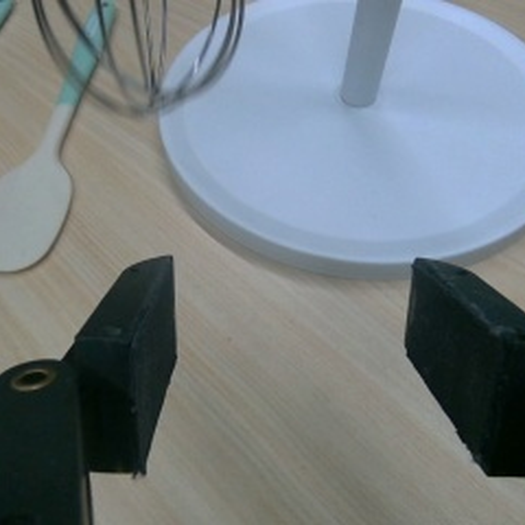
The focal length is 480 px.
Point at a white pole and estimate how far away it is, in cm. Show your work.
Pixel: (372, 49)
Edge pixels: (351, 47), (385, 55)
Size in pixels = sqrt((385 - 351)^2 + (55 - 47)^2) = 35 px
Real size ≈ 1.6 cm
Distance = focal length * real size / size in pixels = 480 * 1.6 / 35 = 21.9 cm
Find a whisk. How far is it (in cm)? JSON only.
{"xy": [141, 92], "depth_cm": 27.1}
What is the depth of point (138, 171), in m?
0.239
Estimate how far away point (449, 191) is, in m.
0.212
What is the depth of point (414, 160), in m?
0.223
